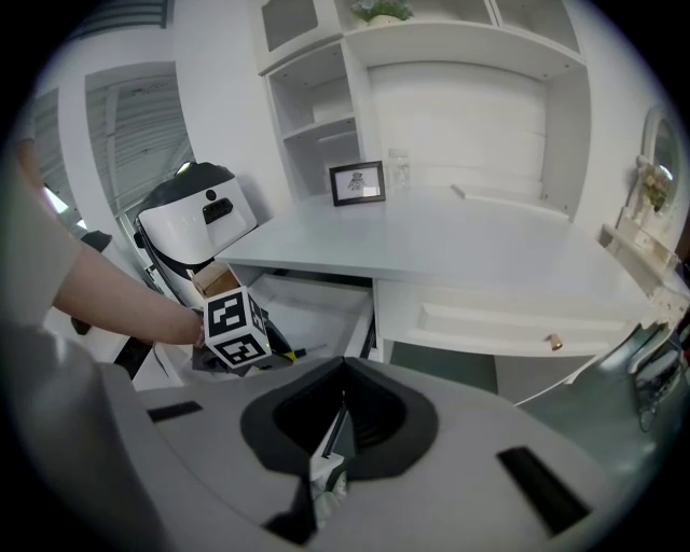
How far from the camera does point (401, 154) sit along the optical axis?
1.378ft

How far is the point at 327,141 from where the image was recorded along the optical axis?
0.57 metres

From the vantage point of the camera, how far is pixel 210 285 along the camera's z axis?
1.322 ft

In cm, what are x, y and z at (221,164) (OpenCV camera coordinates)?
(-87.1, -77.6, 80.7)

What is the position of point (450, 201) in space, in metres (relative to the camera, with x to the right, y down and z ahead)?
(0.275, -0.207, 0.374)

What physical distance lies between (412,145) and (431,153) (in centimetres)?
8.0

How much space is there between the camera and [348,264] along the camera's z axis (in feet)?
0.67

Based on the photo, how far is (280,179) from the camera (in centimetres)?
77.1

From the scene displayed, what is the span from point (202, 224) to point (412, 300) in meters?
0.82

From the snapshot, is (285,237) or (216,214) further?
(216,214)

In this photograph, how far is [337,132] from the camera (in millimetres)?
484

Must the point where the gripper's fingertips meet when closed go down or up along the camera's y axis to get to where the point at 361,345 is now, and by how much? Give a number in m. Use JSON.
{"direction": "down", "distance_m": 0.057}

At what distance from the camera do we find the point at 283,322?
401 millimetres

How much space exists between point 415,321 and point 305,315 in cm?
28.4

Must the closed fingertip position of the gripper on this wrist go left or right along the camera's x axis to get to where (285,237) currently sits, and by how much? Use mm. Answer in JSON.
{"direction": "left", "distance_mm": 126}

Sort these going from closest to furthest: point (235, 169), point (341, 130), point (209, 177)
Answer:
point (341, 130)
point (209, 177)
point (235, 169)

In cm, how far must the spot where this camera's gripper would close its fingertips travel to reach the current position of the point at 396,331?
17.1

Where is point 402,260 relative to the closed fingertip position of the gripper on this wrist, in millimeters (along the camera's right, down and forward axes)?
(74, -74, 87)

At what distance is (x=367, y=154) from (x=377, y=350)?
511 mm

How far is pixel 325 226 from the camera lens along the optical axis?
1.079 ft

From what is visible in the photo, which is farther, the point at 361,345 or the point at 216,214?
the point at 216,214

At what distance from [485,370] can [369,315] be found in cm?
80.5

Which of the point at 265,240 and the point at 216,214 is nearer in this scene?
the point at 265,240

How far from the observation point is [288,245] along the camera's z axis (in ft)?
0.94

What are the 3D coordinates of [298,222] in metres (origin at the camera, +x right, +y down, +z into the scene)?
(-0.128, -0.139, 0.388)

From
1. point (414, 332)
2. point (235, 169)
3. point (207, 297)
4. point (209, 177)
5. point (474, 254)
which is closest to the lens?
point (474, 254)

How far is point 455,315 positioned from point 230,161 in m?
1.35
